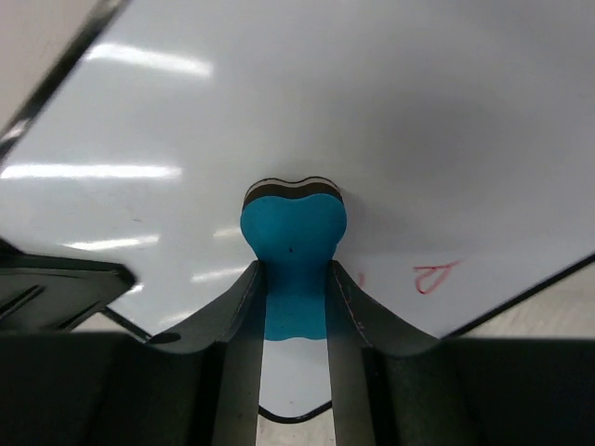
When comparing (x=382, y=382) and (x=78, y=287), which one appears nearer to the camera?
(x=382, y=382)

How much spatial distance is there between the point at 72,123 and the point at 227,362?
0.400ft

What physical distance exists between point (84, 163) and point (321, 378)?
16.5cm

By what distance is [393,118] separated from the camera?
0.470 ft

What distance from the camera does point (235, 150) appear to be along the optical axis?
146 mm

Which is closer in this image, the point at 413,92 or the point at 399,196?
the point at 413,92

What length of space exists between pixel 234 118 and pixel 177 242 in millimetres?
63

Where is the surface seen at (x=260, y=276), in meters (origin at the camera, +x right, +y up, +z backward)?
(-0.013, -0.016, -0.123)

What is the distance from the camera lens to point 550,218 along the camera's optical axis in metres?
0.168

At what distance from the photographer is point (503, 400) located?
31 millimetres

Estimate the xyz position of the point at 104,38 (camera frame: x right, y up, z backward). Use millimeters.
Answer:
(-66, 65, -123)

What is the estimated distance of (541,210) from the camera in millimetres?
166

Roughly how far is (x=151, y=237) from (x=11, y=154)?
2.39 inches

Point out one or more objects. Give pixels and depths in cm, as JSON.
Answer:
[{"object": "blue eraser", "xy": [294, 233], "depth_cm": 14.0}]

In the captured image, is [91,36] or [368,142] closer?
[91,36]

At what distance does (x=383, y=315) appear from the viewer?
0.296ft

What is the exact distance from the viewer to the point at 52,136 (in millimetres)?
138

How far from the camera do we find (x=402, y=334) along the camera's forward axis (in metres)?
0.076
